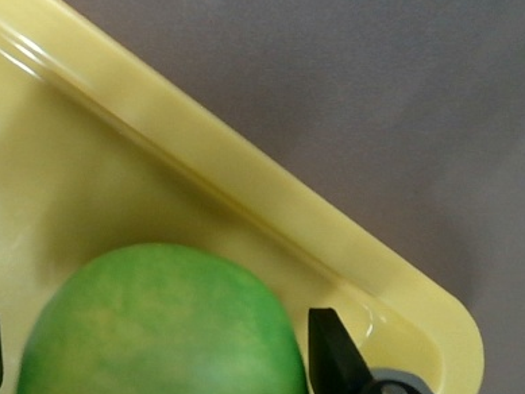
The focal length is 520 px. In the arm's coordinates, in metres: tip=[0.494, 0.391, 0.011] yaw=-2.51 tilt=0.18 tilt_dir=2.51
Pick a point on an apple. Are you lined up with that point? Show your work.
Apple: at (159, 352)
Where the gripper would land: (155, 303)
Offset right in the picture ≈ 0.001 m
Offset up in the picture ≈ 0.024 m (measured in the arm's xy plane; from this camera angle, the point appears below the landing spot)
Picture right, in the arm's axes = (cos(yaw), sin(yaw)) = (cos(-2.51), sin(-2.51)) = (-0.807, -0.590)
Picture up, in the arm's axes = (-sin(yaw), cos(yaw)) = (0.590, -0.807)
Move = offset right × picture right + offset up × picture up = 0.001 × (-0.807, -0.590) + 0.024 × (0.590, -0.807) = (0.013, -0.020) m
Target = tip + move = (0.494, 0.391) + (0.013, -0.020) = (0.507, 0.371) m
Distance to move = √(0.013² + (-0.020)²) = 0.024 m
Lined up (within 0.02 m)? 0.024 ≥ 0.02, so no
